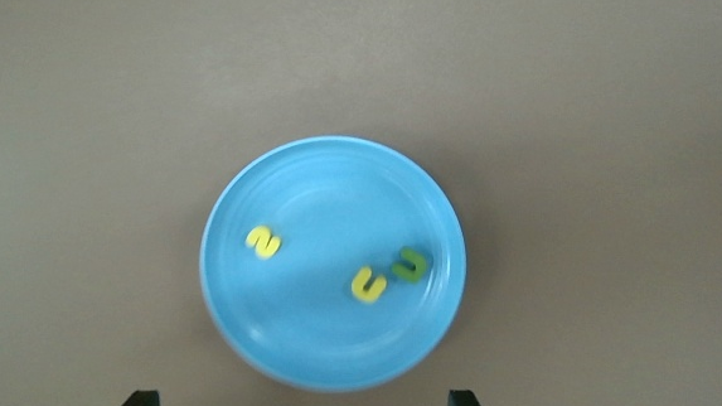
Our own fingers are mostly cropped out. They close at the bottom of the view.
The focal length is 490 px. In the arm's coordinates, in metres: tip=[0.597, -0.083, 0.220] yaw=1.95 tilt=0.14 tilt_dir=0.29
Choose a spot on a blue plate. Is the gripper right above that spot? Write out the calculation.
Blue plate: pixel (345, 201)
Going straight down, the gripper lands at: (326, 231)
Offset right in the picture ~ 0.015 m
Offset up in the picture ~ 0.023 m
Picture right, in the arm's axes = (cos(yaw), sin(yaw)) = (cos(1.95), sin(1.95)) = (-0.370, 0.929)
Picture up, in the arm's axes = (-sin(yaw), cos(yaw)) = (-0.929, -0.370)
Move = offset right * picture right + offset up * picture up = 0.015 * (-0.370, 0.929) + 0.023 * (-0.929, -0.370) = (-0.027, 0.005) m
Goal = tip + move = (0.597, -0.083) + (-0.027, 0.005) = (0.570, -0.078) m
Length of the move = sqrt((-0.027)**2 + 0.005**2) = 0.027 m
Lined up (within 0.02 m)? 0.027 >= 0.02, so no
